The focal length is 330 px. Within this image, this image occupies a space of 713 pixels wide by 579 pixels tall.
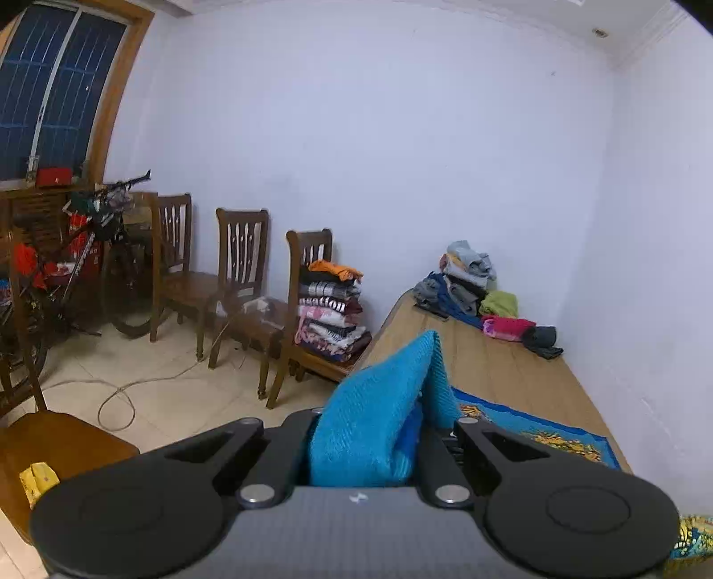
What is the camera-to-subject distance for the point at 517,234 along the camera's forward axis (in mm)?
1490

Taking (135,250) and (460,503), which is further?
(135,250)

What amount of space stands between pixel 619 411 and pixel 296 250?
4.927 feet

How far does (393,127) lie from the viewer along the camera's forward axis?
150.1 centimetres

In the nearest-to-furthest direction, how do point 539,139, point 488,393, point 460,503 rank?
point 460,503 → point 488,393 → point 539,139

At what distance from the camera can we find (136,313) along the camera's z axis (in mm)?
2006

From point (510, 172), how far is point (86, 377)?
8.445 feet

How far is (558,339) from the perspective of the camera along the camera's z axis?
1.471 metres

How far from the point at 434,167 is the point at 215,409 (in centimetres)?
170.0

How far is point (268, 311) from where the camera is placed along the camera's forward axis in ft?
5.996

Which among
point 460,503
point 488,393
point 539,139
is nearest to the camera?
point 460,503

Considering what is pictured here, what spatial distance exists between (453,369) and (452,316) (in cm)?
52.8

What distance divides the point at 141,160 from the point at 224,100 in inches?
32.94

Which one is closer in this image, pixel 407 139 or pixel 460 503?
pixel 460 503

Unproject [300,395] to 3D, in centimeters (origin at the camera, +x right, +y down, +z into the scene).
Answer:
(-31.7, 48.7, 192.1)

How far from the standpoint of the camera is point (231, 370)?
6.434 feet

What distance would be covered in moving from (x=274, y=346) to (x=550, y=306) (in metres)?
1.498

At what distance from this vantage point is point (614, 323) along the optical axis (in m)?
1.007

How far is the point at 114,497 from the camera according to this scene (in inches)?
1.85

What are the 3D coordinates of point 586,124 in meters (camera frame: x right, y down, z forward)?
(1.237, -1.006, 1.205)

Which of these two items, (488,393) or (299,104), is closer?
(488,393)

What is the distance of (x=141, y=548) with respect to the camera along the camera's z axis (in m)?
0.037

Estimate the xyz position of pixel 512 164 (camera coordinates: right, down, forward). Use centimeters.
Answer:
(79.6, -74.9, 139.6)
